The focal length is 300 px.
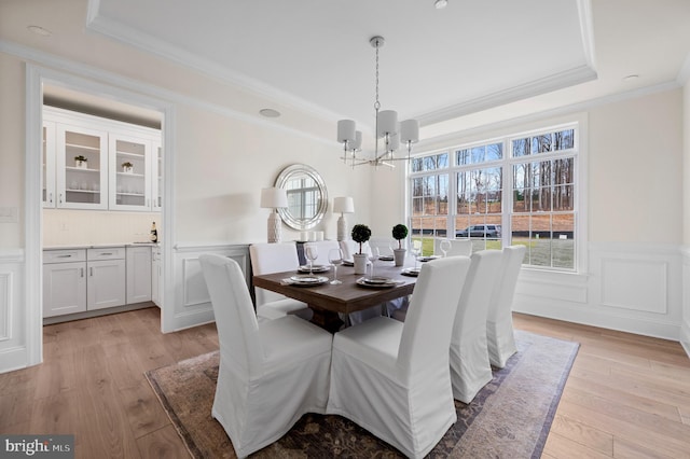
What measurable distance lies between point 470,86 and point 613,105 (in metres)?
1.61

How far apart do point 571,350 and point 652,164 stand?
2.13 m

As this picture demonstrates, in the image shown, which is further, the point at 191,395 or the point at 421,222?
the point at 421,222

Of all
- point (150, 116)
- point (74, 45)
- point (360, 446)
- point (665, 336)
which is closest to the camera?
point (360, 446)

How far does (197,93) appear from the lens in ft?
10.4

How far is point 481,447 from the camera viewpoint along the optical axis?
1530 millimetres

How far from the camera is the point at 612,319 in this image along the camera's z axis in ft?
10.8

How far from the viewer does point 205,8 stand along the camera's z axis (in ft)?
6.81

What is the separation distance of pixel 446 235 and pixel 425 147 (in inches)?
59.7

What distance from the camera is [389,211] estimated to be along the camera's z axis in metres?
5.44

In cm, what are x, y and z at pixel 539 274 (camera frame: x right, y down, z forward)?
(250, 57, 379)

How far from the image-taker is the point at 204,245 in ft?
11.2

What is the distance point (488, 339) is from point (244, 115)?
367cm

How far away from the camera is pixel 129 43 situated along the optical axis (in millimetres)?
2311

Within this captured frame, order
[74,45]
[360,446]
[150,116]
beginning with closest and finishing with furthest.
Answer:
[360,446] < [74,45] < [150,116]

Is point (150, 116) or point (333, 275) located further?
point (150, 116)

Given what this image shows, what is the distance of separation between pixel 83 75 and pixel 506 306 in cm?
425

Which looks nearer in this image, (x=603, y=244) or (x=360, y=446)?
(x=360, y=446)

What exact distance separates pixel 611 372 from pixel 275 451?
261cm

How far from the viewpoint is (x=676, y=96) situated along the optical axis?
9.68 ft

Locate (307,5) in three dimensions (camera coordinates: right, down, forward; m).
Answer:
(-0.26, -1.56, 2.06)

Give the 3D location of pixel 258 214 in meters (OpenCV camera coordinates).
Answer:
(-1.17, -0.20, 3.99)

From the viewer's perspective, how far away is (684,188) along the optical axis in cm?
288
